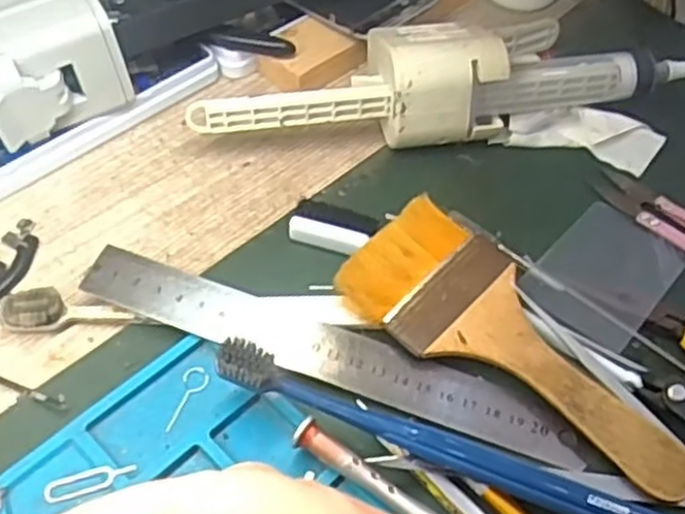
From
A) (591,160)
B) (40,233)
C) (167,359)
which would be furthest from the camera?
(591,160)

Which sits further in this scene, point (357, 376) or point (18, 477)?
point (357, 376)

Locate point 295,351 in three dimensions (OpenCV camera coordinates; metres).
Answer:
(-0.020, 0.040, 0.324)

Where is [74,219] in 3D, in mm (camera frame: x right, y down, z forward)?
(-129, -18, 372)

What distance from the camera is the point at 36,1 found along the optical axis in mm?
356

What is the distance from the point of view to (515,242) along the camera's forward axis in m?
0.373

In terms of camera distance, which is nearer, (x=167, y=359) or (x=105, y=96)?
(x=167, y=359)

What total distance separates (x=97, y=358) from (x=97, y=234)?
0.069 m

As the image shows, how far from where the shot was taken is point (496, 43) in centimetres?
37.9

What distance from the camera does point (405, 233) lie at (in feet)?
1.144

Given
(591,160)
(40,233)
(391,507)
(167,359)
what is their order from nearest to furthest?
(391,507) → (167,359) → (40,233) → (591,160)

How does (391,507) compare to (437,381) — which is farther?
(437,381)

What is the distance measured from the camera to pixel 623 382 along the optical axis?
1.046ft

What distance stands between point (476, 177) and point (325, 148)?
0.082m

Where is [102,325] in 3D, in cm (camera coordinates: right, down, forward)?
(-10.5, 3.0, 33.7)

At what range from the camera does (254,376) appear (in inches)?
11.34

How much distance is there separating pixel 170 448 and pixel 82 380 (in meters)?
0.049

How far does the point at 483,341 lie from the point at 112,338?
0.158m

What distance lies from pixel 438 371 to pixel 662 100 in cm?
21.7

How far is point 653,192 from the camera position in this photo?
1.299 feet

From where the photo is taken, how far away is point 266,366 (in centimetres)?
29.1

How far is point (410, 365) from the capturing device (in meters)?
0.324

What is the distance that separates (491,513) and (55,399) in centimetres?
17.8
